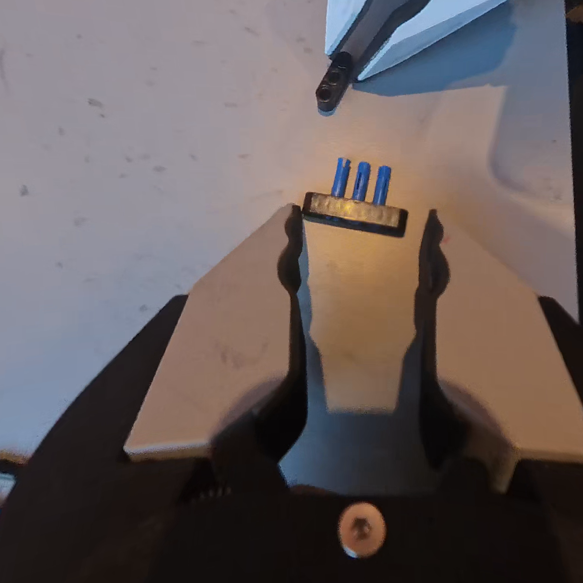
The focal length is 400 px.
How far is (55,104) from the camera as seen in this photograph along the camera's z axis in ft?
0.57

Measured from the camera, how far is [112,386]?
0.266 feet

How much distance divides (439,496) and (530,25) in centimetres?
18.5

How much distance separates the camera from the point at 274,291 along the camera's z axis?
3.78 inches

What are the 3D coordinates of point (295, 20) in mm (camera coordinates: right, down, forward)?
(2, -115, 160)

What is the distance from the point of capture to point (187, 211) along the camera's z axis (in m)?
0.16

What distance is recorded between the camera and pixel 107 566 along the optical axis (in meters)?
0.06

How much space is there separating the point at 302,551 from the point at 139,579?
1.8 cm

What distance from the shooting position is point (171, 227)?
162mm

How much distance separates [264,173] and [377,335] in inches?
2.99

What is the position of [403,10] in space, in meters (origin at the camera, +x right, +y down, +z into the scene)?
(0.040, -0.101, 0.129)

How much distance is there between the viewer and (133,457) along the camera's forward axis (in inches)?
2.77

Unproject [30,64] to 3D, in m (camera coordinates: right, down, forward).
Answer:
(-0.102, -0.093, 0.176)

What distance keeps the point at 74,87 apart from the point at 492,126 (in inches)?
6.65

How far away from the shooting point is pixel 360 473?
0.474ft

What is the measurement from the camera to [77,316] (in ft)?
0.54
